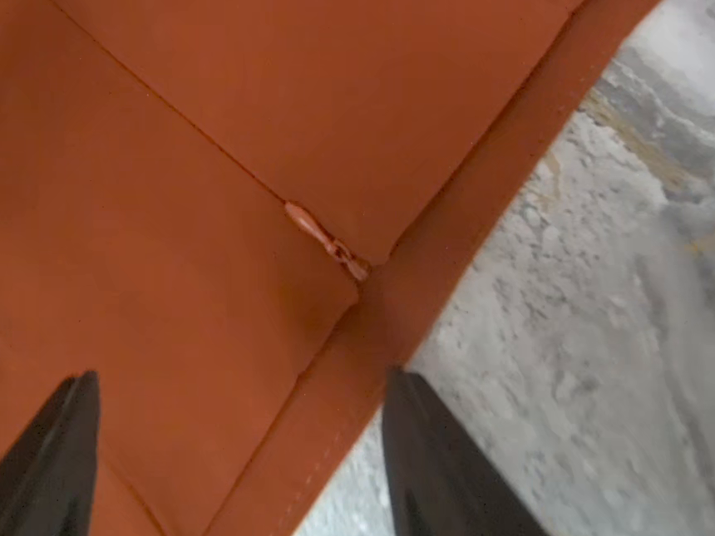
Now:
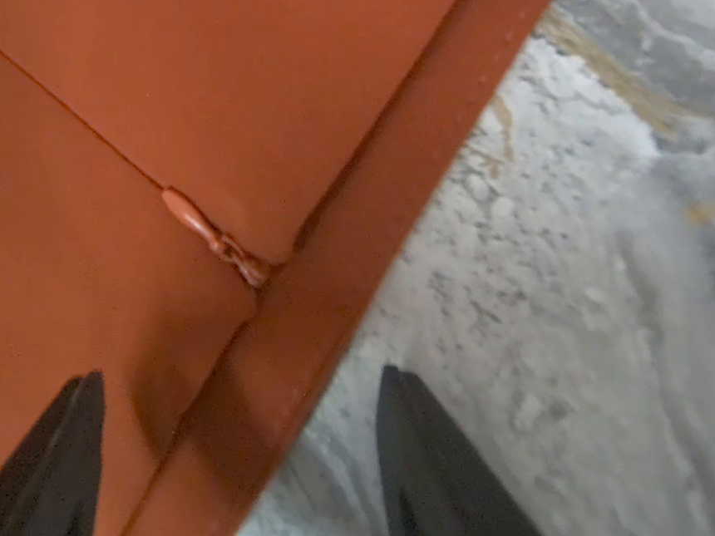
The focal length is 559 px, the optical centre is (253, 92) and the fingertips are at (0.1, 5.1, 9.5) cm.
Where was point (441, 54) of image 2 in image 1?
[511, 118]
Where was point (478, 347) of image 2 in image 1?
[530, 337]
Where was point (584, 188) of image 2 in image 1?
[612, 223]
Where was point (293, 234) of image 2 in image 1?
[391, 244]
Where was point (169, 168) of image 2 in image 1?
[291, 187]
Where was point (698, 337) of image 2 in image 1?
[693, 335]
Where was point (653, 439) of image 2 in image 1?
[659, 408]
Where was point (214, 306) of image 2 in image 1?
[327, 293]
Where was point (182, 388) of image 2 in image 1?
[300, 353]
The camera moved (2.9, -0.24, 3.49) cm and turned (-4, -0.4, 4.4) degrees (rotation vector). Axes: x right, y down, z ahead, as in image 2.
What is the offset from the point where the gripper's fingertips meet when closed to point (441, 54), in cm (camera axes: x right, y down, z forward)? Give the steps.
Same point in image 1: (511, 118)
Lens distortion: small
Without the rotation = (511, 118) rotated by (4, 0.4, -4.4) degrees = (516, 59)
Shift in x = 516 - 441 = 75 px
Pixels from centre = 516 - 253 = 263 px
Depth = (focal length * move right - pixels from centre * move ahead) / shift = (559 * 2.9 - 263 * 3.49) / 75 = (1621.1 - 917.87) / 75 = 703.23 / 75 = 9.4 cm
Right of the camera = (x - centre x) * depth / focal length = (441 - 253) * 9.4 / 559 = 3.2 cm
Down from the camera = (y - centre y) * depth / focal length = (54 - 92) * 9.4 / 559 = -0.6 cm
Offset = (right, down, depth) - fingertips = (3.2, -0.6, 9.4) - (0.1, 5.1, 9.5) = (3.1, -5.7, -0.1) cm
Is that point where the fingertips would close? no
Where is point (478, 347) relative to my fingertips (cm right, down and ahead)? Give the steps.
Same point in image 1: (530, 337)
Lens distortion: small
Without the rotation = (530, 337) rotated by (4, 0.4, -4.4) degrees = (544, 271)
Shift in y = 271 - 347 = -76 px
Pixels from centre = 271 - 92 = 179 px
Depth = (focal length * move down - pixels from centre * move ahead) / shift = (559 * (-0.24) - 179 * 3.49) / (-76) = (-134.16 - 624.71) / (-76) = -758.87 / (-76) = 10.0 cm
Right of the camera ≈ 4.0 cm
Down from the camera ≈ 4.3 cm
Offset = (right, down, depth) - fingertips = (4.0, 4.3, 10.0) - (0.1, 5.1, 9.5) = (3.9, -0.8, 0.5) cm
Is that point where the fingertips would close? maybe
